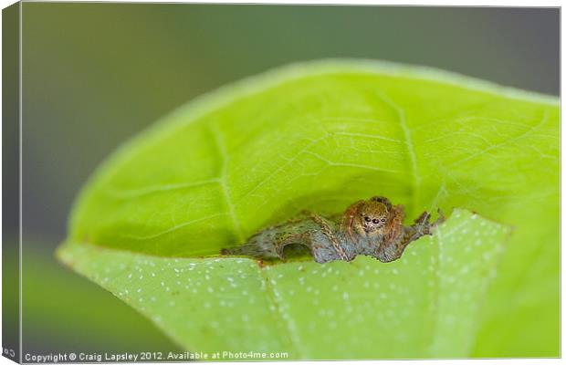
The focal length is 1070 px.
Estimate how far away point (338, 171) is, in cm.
8.1
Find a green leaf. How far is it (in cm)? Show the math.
Position in the image: (327, 174)
Opposite edges: (75, 211), (557, 211)
Apparent span = 557 - 75 = 482 px
Actual span ≈ 3.5 cm
Distance from the camera = focal length * actual span / apparent span = 1070 * 3.5 / 482 = 7.8 cm
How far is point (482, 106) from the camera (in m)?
0.073
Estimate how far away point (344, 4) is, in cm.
9.4
